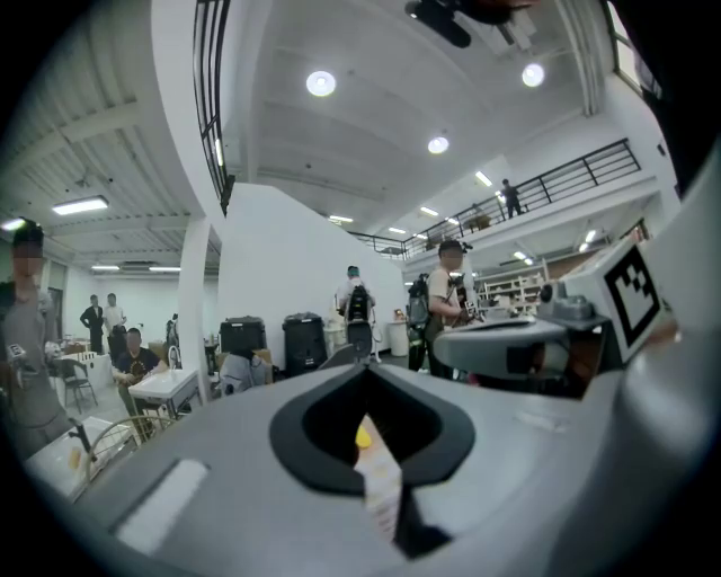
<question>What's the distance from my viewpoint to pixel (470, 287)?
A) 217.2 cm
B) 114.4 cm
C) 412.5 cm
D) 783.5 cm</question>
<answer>C)</answer>
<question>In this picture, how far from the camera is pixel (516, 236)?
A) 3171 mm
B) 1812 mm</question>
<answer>A)</answer>
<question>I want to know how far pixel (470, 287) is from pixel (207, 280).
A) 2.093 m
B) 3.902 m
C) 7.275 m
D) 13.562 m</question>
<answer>C)</answer>
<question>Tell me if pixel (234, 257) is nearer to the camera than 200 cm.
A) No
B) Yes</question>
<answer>A)</answer>
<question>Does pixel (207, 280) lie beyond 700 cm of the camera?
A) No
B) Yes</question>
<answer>A)</answer>
